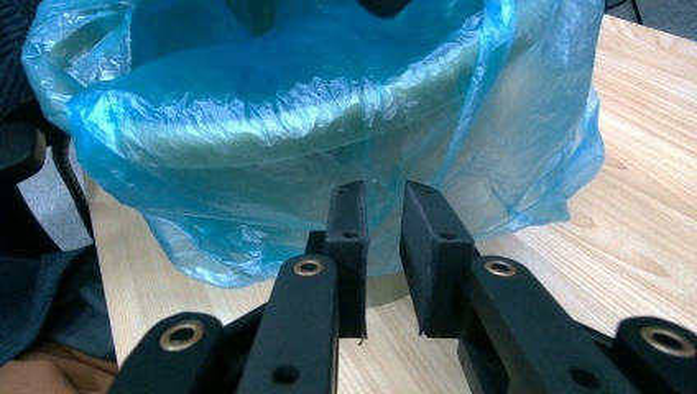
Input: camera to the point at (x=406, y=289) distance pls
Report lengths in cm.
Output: 25.7
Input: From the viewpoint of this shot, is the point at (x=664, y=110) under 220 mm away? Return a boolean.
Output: False
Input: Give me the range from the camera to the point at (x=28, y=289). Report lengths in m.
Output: 0.343
